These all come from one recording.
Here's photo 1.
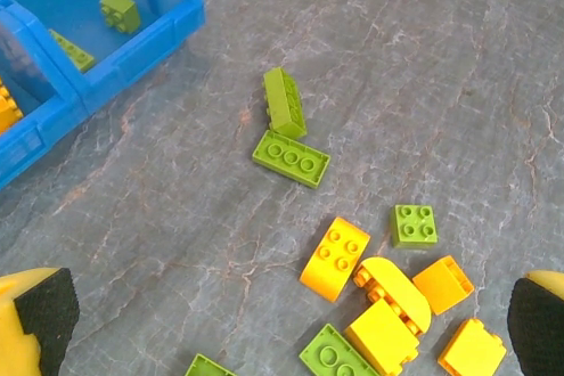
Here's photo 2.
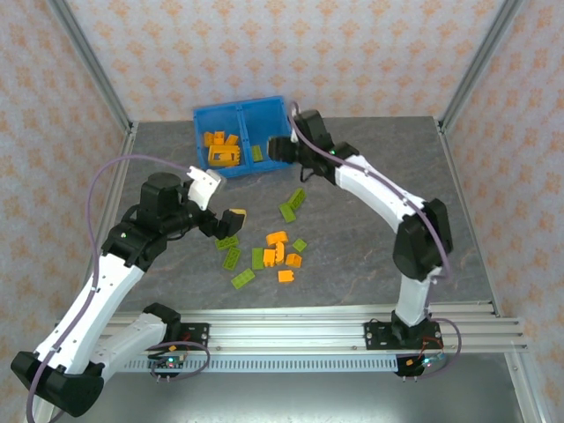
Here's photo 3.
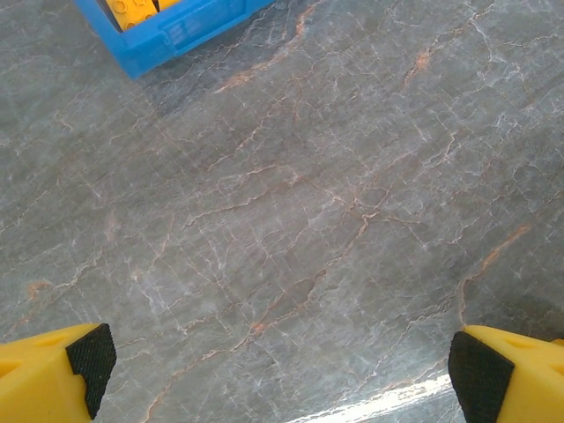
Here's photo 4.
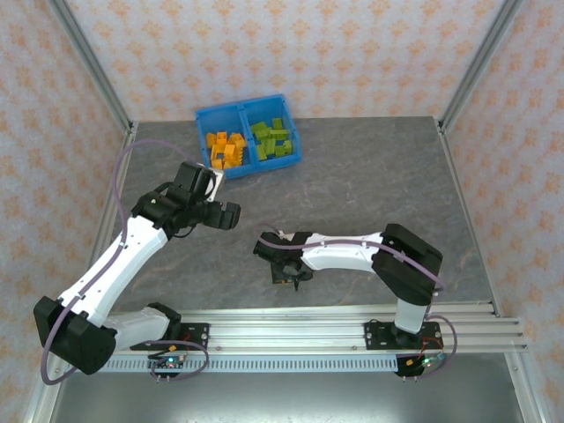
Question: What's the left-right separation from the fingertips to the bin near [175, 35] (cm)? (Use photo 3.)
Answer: 8.3 to the left

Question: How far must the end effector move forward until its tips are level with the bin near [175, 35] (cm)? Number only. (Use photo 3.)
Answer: 22.5

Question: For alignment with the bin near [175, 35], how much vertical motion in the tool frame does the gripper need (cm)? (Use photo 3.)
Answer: 7.9 up

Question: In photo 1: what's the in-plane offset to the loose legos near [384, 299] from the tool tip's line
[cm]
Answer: 6.8 to the right, then 18.9 down

